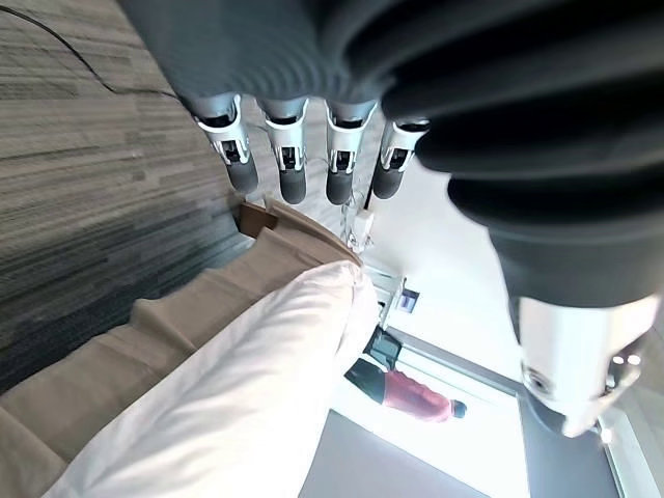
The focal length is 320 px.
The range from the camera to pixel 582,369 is 135 millimetres.
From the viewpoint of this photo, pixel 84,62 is 602 millimetres away.
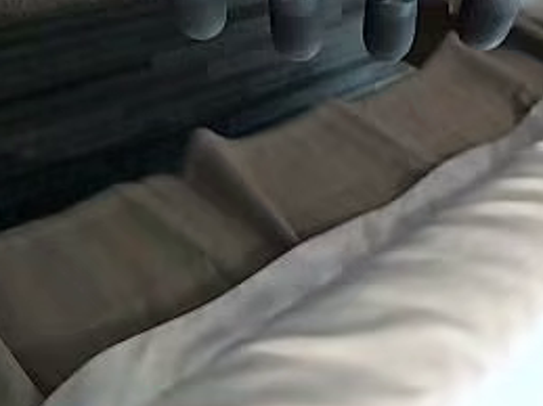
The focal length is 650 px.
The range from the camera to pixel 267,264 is 498 millimetres.
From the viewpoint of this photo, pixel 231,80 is 924 millimetres away.
